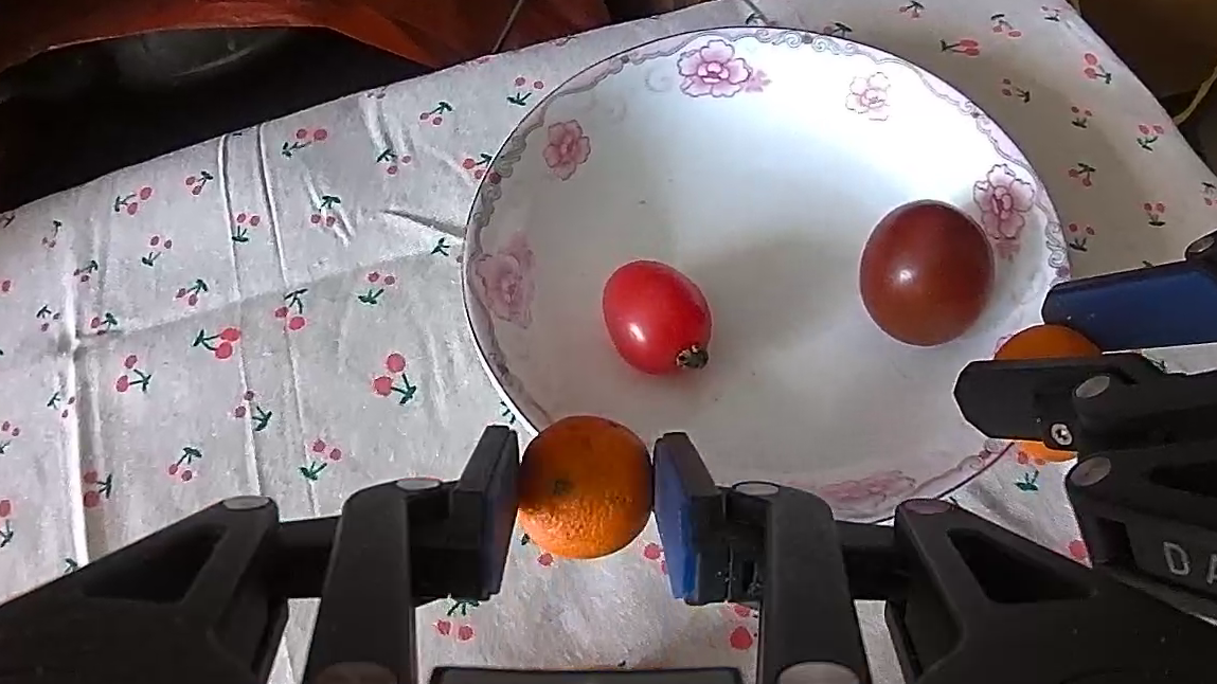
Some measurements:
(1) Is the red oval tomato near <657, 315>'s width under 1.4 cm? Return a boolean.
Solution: False
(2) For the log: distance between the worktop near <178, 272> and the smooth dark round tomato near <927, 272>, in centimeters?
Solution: 25.6
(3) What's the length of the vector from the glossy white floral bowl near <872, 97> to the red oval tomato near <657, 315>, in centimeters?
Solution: 12.2
